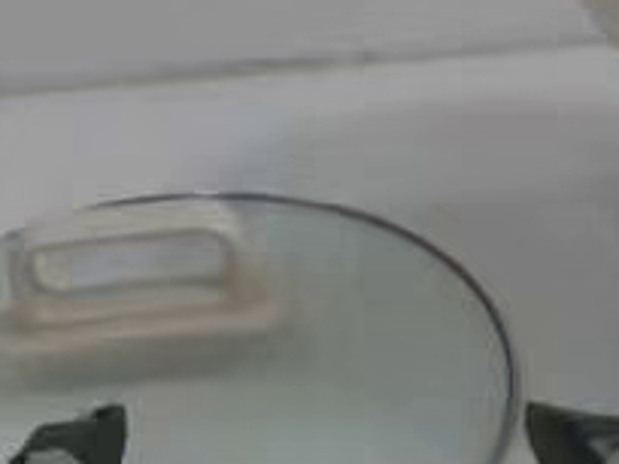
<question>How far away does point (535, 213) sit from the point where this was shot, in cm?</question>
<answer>49.6 cm</answer>
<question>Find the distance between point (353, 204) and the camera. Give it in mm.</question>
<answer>518 mm</answer>
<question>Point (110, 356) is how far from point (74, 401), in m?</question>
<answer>0.029 m</answer>
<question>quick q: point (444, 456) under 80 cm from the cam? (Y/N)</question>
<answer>Y</answer>
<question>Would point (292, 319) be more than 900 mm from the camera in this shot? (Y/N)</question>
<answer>N</answer>
